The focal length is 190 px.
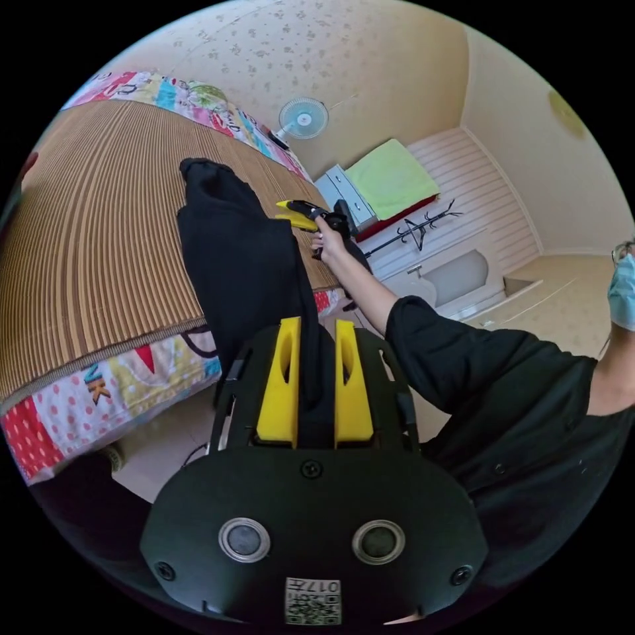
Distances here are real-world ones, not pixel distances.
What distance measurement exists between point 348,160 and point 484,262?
2195 mm

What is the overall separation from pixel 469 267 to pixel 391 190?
1381mm

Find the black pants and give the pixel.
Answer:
(241, 264)

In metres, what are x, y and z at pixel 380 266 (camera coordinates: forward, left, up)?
(2.443, -0.819, 0.792)

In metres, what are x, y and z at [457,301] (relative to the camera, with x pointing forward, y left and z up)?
(2.081, -1.804, 0.284)

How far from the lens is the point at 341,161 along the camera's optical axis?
183.5 cm

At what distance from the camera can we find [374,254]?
2.43 m

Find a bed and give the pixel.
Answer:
(119,390)

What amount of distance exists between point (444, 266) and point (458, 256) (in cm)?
23.2

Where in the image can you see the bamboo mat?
[99, 231]

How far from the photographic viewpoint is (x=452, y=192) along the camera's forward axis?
1737 mm

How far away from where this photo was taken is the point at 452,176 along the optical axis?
1668mm

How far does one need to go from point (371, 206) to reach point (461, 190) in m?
1.33

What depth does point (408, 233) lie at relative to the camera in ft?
6.68

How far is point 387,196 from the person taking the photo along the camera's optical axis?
1.89 metres

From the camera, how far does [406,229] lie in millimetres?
2062

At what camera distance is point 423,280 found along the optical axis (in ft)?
7.23
